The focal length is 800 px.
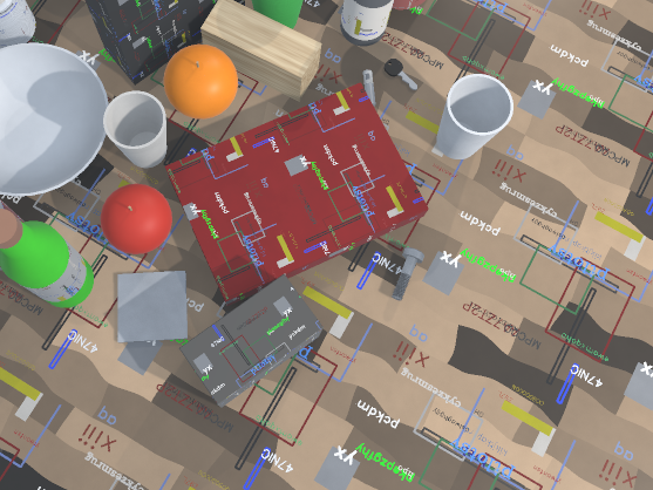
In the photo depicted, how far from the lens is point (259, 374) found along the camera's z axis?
789 millimetres

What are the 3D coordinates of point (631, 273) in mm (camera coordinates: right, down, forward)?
(336, 31, 910)

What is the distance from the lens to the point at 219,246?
85.2 cm

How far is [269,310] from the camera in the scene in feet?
2.609

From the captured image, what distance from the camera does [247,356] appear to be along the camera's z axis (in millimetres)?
783

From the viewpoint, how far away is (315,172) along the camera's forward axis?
0.879 metres

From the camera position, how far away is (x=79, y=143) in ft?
2.930

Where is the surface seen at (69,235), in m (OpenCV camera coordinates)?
(-0.285, -0.011, 0.875)

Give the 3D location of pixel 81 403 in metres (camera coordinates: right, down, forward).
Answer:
(-0.257, 0.166, 0.834)

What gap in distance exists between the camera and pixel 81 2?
94.2cm

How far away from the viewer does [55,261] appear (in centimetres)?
72.2

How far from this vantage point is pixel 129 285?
86.2 cm

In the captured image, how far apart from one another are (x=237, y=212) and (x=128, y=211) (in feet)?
0.386

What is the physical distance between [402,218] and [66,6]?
1.567ft
